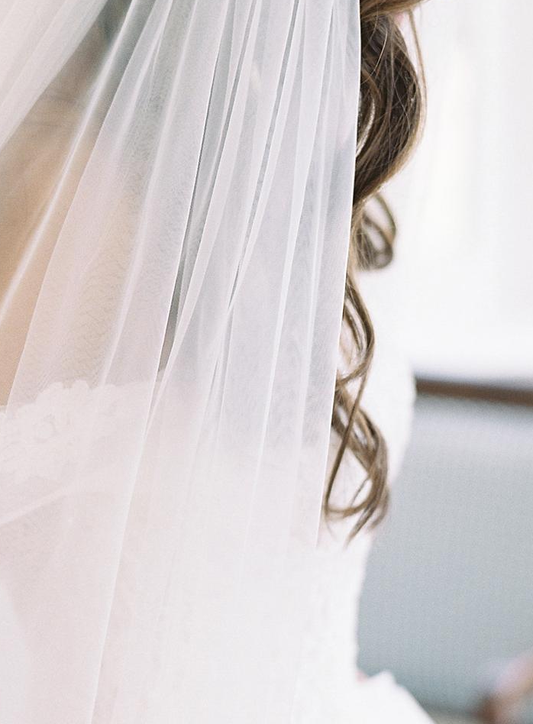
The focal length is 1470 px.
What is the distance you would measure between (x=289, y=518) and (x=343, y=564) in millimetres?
178

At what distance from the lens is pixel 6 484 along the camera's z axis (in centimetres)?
81

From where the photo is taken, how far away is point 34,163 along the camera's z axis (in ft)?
2.71

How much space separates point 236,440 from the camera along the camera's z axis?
86cm

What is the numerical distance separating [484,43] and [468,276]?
0.44 m

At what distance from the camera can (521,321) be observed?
2.83 m

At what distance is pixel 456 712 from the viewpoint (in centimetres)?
235

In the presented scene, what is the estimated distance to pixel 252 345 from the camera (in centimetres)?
85

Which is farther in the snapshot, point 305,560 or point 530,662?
point 530,662

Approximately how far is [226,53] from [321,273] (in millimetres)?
138

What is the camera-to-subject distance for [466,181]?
9.56 ft

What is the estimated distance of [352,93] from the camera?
34.1 inches

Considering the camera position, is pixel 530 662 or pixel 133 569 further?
pixel 530 662

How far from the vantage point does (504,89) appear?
9.44 ft

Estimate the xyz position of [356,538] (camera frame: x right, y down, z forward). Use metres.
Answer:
(0.06, 0.13, 1.05)

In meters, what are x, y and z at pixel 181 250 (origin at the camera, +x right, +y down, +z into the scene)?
(-0.05, -0.06, 0.84)

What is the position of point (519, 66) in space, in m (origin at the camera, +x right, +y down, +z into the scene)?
(0.48, -0.56, 2.87)

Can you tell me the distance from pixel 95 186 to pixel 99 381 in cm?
11

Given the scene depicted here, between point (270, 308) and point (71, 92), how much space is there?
0.56 ft

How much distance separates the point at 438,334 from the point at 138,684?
1.96m
